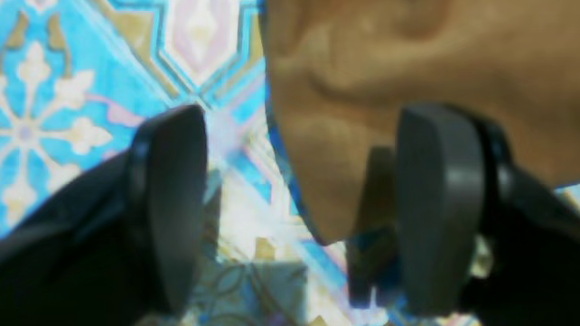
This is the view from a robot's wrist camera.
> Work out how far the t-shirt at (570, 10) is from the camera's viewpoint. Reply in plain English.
The distance between the lens and the t-shirt at (570, 10) is 0.16 metres.
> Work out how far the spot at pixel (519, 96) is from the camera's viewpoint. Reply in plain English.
The distance between the lens and the spot at pixel (519, 96) is 0.16 metres.
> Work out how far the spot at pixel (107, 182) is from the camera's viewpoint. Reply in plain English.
The distance between the lens and the spot at pixel (107, 182) is 0.09 metres.
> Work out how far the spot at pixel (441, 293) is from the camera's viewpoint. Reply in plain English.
The distance between the lens and the spot at pixel (441, 293) is 0.09 metres.
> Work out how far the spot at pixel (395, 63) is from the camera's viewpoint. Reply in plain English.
The distance between the lens and the spot at pixel (395, 63) is 0.16 metres.
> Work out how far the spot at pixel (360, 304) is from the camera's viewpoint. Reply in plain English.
The distance between the lens and the spot at pixel (360, 304) is 0.17 metres.
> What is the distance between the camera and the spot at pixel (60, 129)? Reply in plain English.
From the look of it, the spot at pixel (60, 129) is 0.18 metres from the camera.
